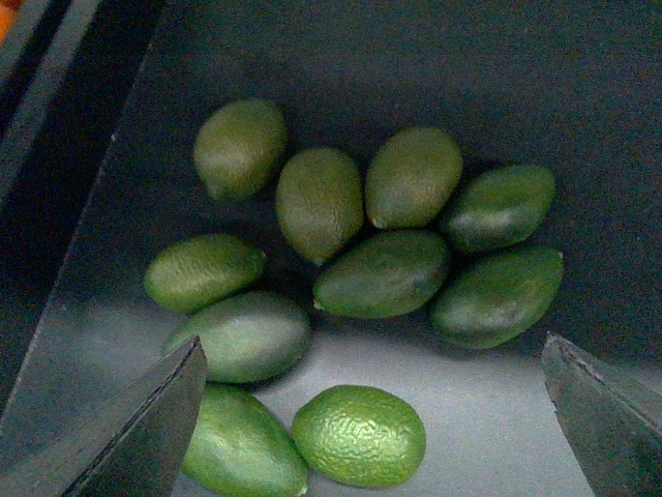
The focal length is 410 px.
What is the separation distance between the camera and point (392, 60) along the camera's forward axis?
382 mm

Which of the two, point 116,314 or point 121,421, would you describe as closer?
point 121,421

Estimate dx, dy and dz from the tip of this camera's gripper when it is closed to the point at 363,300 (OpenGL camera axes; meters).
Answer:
(0.012, -0.007, -0.160)

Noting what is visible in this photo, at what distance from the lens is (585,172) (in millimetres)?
326

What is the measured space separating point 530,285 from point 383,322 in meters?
0.099

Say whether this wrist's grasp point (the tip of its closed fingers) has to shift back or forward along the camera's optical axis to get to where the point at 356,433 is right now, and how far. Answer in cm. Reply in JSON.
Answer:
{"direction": "forward", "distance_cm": 13.1}

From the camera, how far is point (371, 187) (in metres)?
0.288

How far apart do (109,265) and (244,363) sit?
0.154 metres

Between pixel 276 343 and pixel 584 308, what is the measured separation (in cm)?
21.4

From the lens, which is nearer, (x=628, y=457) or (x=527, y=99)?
(x=628, y=457)

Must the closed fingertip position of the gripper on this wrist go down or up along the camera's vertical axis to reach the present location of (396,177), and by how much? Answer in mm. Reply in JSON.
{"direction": "up", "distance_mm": 74}

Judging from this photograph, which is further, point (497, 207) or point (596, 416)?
point (497, 207)

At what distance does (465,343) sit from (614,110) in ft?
0.829

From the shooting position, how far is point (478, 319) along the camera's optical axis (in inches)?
9.95

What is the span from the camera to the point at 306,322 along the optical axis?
26.6 centimetres

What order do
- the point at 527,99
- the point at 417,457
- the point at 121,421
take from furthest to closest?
the point at 527,99 → the point at 417,457 → the point at 121,421

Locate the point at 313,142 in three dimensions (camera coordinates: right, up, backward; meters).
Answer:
(-0.015, 0.094, -0.351)

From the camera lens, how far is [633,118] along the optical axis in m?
0.342

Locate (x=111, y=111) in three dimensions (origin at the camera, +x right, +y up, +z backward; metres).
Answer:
(-0.190, 0.123, -0.353)

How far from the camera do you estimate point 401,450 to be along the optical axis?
230 millimetres

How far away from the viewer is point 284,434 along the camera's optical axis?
0.248m

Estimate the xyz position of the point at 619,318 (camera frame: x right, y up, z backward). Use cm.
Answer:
(19.9, -4.5, -28.3)

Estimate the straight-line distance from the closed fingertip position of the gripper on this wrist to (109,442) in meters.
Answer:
0.057

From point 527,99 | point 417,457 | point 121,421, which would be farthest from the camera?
point 527,99

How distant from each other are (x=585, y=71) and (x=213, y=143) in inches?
12.96

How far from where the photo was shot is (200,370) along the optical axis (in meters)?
0.094

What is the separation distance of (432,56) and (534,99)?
9.9cm
